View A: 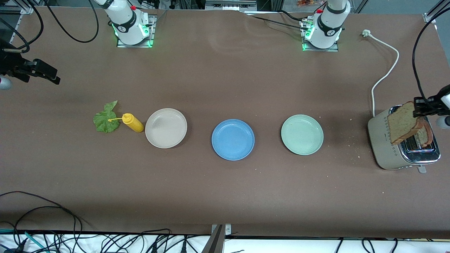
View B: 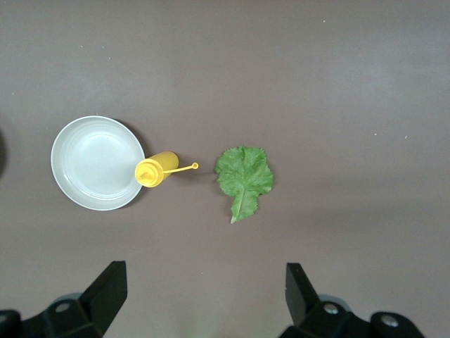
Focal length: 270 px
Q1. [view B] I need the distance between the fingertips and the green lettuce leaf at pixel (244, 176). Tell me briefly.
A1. approx 41.3 centimetres

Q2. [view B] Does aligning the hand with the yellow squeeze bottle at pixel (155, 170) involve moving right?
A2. No

